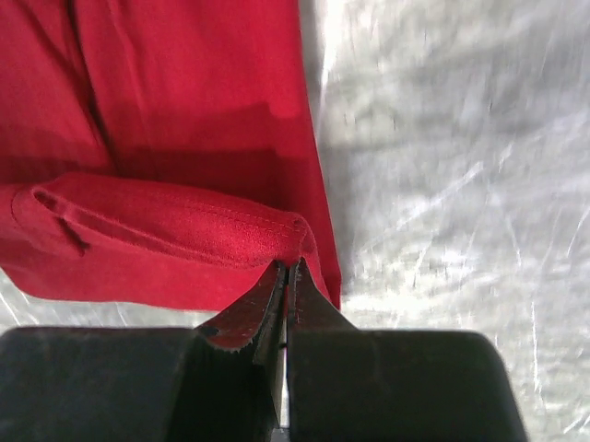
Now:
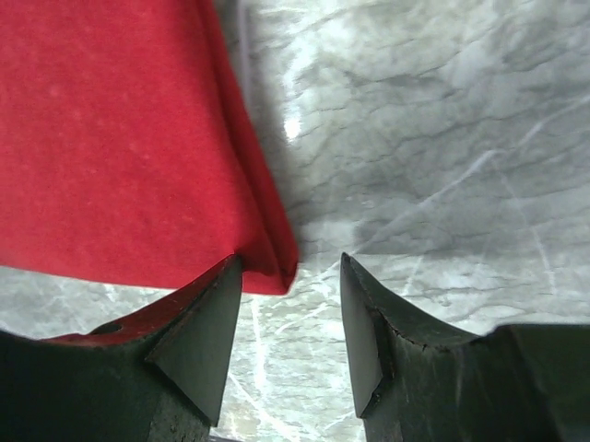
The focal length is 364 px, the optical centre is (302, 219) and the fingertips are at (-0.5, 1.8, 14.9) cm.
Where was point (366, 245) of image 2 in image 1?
[392, 232]
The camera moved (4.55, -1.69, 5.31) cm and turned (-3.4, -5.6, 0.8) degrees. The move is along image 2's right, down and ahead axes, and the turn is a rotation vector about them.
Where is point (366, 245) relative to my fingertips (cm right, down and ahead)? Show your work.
In image 1: (392, 232)
Lens distortion: small
With the camera's turn undone = (392, 232) rotated by (3.4, 5.6, -0.8) degrees = (431, 209)
Disparity in x = 431 - 366 = 65 px
Pixels from centre = 431 - 302 = 129 px
Depth = (focal length * move right - pixels from centre * move ahead) / disparity = (364 * 4.55 - 129 * 5.31) / 65 = (1656.2 - 684.99) / 65 = 971.21 / 65 = 14.9 cm
Right of the camera = (x - centre x) * depth / focal length = (366 - 302) * 14.9 / 364 = 2.6 cm
Down from the camera = (y - centre y) * depth / focal length = (245 - 219) * 14.9 / 364 = 1.1 cm
From the fingertips = (right, down, depth) - fingertips = (2.6, 1.1, 14.9) - (-0.5, 1.8, 14.9) = (3.1, -0.7, 0.0) cm
Between the fingers? maybe
